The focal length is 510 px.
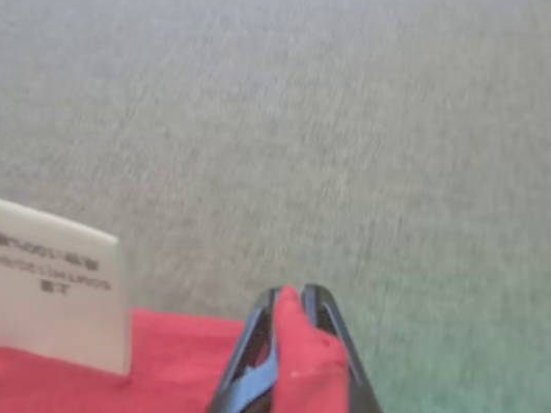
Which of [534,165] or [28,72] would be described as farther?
[28,72]

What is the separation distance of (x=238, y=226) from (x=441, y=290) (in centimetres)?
5.3

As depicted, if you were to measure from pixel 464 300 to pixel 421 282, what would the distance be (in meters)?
0.010

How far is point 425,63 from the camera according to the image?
17.7 cm

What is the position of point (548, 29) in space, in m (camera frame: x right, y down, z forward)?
(0.102, -0.066, 0.195)

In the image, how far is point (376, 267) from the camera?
0.123 metres

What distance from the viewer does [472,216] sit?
0.434 feet

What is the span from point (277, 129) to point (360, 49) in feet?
0.168

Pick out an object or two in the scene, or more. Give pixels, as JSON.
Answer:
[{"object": "white label", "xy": [53, 284]}]

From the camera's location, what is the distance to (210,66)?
0.584ft

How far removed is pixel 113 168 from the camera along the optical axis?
0.485 ft

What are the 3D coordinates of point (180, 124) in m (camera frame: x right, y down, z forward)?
(-0.029, -0.025, 0.159)

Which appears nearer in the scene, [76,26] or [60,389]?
[60,389]

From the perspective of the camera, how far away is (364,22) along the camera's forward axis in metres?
0.198

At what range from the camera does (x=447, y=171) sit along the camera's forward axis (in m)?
0.143

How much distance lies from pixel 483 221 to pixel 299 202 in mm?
48

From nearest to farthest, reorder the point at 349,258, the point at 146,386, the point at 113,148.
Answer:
the point at 146,386, the point at 349,258, the point at 113,148

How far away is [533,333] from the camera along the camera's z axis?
4.38 inches
